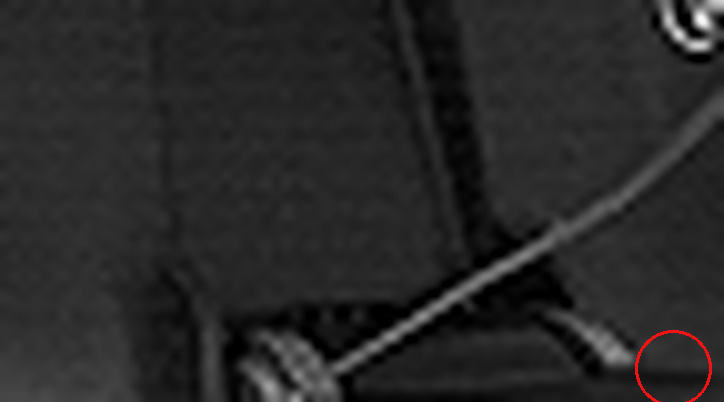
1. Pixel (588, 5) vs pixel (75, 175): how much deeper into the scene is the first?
I'd say 0.192 m.
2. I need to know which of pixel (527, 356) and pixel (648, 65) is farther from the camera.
I think pixel (648, 65).
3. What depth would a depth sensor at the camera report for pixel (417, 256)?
Estimated at 0.539 m.
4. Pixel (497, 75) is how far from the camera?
Maybe 0.563 m.
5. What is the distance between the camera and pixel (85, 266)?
The camera is 0.409 m from pixel (85, 266).
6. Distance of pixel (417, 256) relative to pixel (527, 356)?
roughly 0.134 m
